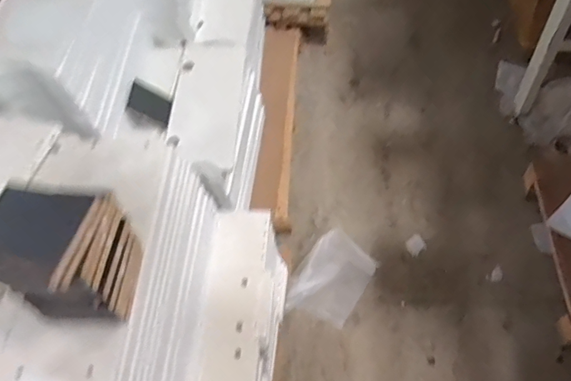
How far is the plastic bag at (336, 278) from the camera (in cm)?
140.5
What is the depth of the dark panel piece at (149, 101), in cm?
126.9
